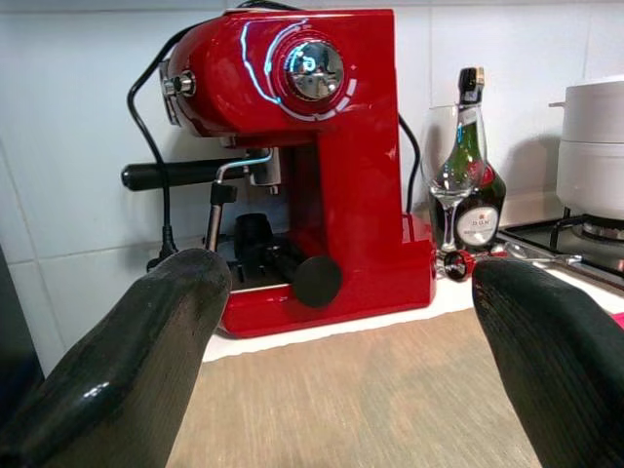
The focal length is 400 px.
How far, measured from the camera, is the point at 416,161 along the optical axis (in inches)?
19.51

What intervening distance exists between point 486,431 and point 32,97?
56.1 cm

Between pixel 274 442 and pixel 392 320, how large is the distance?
18.1 cm

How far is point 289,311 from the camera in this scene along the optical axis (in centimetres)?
38.0

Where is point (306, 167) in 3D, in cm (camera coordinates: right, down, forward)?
(-0.7, -6.8, 40.4)

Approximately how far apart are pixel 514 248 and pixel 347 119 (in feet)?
1.015

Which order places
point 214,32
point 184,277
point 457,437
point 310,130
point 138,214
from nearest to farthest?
point 184,277 < point 457,437 < point 214,32 < point 310,130 < point 138,214

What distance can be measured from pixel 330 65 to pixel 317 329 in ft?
0.784

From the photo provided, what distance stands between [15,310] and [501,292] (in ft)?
1.753

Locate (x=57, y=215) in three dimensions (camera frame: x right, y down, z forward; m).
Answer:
(-0.323, -0.023, 0.498)

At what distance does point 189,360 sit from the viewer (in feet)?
0.263

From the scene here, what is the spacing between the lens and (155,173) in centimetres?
41.0

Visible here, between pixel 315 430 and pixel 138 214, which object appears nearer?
pixel 315 430

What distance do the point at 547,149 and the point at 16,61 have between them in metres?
0.770

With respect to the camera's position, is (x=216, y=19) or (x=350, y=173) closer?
(x=216, y=19)

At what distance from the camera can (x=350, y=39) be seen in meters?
0.330

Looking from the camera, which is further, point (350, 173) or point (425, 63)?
point (425, 63)

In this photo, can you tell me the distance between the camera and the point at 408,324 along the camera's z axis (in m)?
0.384

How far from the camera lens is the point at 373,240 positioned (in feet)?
1.263

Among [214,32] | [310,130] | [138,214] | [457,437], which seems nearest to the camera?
[457,437]

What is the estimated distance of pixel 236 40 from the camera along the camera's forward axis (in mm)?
305

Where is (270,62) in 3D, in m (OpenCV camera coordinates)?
(-0.034, -0.136, 0.315)

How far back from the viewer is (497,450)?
0.236m
